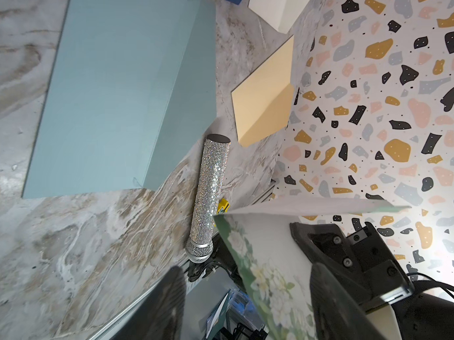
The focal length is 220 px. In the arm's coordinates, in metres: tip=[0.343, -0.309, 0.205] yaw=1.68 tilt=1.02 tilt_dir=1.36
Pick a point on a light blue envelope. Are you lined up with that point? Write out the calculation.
Light blue envelope: at (128, 113)
Spot straight below the gripper: (44, 128)
Error right in the image ≈ 0.062 m
Error up in the image ≈ -0.022 m (measured parallel to the ground, though from here the point appears above the landing spot)
Image right, in the arm's axes = (cos(yaw), sin(yaw)) = (cos(1.68), sin(1.68)) = (-0.109, 0.994)
Image up, in the arm's axes = (-sin(yaw), cos(yaw)) = (-0.994, -0.109)
Move = error right × image right + error up × image up = 0.062 × (-0.109, 0.994) + (-0.022) × (-0.994, -0.109) = (0.015, 0.064) m
New position = tip + move = (0.343, -0.309) + (0.015, 0.064) = (0.358, -0.245) m
Distance to move = √(0.015² + 0.064²) = 0.066 m
Lined up (within 0.02 m)? 0.066 ≥ 0.02, so no
